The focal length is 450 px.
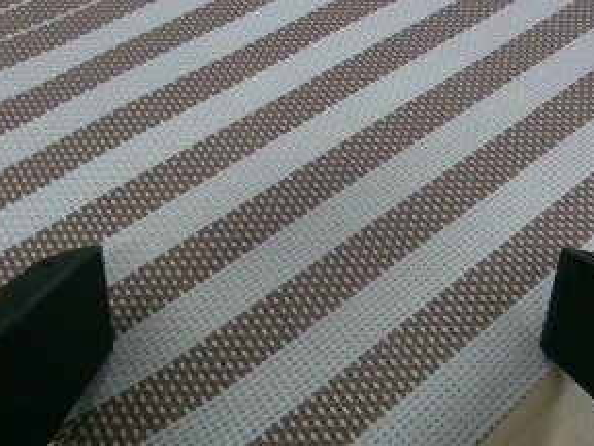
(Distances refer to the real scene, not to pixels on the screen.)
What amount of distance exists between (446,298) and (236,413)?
0.05 meters

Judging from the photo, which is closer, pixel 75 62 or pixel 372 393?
pixel 372 393

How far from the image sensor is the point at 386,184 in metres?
0.12

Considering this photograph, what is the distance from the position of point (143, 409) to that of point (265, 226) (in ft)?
0.16

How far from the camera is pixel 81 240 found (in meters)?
0.11

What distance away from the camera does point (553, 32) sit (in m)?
0.14

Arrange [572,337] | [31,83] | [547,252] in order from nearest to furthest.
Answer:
[572,337] < [547,252] < [31,83]

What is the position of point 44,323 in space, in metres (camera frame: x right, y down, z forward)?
(-0.037, 0.015, 0.064)

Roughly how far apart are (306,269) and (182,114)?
0.189 feet

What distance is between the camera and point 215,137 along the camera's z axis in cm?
12.3

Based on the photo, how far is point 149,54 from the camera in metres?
0.14

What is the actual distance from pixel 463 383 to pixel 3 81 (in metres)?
0.15

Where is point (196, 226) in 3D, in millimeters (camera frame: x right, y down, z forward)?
(-25, 1, 110)

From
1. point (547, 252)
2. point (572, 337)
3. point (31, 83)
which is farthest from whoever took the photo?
point (31, 83)

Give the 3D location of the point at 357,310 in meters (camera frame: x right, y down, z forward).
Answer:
(0.014, 0.020, 0.101)

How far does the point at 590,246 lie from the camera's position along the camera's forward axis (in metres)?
0.11

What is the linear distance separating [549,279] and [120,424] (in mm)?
100

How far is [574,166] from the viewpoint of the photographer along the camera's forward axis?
0.12 m

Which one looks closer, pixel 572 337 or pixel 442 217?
pixel 572 337

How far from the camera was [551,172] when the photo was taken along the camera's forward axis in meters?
0.12

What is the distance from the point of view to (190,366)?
0.09 m

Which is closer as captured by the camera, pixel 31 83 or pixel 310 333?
pixel 310 333

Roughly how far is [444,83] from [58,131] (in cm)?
11.1
